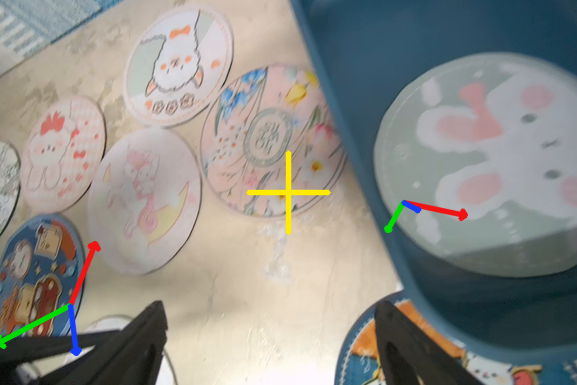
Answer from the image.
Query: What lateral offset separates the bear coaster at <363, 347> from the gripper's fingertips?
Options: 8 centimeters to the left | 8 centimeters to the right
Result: 8 centimeters to the right
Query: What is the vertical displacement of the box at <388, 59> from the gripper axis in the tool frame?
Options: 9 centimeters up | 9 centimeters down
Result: 9 centimeters up
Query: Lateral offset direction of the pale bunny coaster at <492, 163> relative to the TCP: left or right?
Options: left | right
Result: right
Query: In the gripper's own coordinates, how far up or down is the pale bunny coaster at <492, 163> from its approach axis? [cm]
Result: 2 centimeters up.
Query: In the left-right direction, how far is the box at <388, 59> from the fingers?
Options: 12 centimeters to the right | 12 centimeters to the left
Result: 12 centimeters to the right
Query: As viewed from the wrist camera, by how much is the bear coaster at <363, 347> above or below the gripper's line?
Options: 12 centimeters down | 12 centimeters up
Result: 12 centimeters down
